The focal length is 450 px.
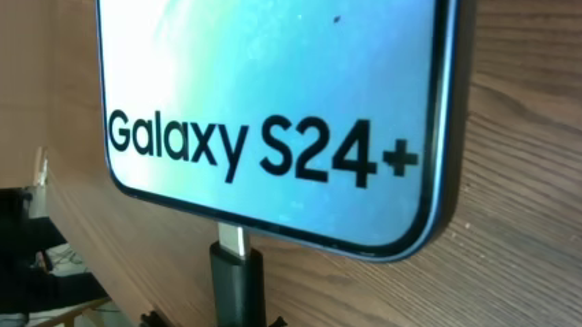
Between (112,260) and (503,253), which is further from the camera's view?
(112,260)

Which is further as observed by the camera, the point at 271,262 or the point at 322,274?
the point at 271,262

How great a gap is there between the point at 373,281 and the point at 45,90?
0.680 m

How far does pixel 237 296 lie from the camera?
82 mm

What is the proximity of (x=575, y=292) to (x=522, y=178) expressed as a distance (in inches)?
2.56

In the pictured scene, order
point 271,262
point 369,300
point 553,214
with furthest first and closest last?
point 271,262 → point 369,300 → point 553,214

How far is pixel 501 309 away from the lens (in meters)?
0.266

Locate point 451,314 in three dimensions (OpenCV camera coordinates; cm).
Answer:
(10.2, 9.6, 28.6)

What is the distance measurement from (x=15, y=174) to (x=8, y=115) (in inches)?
4.28

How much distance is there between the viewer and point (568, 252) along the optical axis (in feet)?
0.797

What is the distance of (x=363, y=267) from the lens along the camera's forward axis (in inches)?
12.96

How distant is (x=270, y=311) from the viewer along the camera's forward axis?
400 millimetres

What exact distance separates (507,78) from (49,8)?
0.715m

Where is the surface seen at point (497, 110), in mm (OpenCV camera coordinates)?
(117, -30, 264)

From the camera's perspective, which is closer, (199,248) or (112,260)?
(199,248)

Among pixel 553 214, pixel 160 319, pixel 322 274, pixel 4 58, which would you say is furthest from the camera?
pixel 4 58

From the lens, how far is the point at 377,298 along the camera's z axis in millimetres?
323

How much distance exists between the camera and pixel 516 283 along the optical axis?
0.261m

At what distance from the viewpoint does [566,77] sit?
24.2cm

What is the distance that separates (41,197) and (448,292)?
0.779m

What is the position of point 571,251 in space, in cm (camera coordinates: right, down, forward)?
(14.7, 4.6, 24.2)

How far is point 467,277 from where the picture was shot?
27.9 centimetres

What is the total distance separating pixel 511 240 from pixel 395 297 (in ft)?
0.292
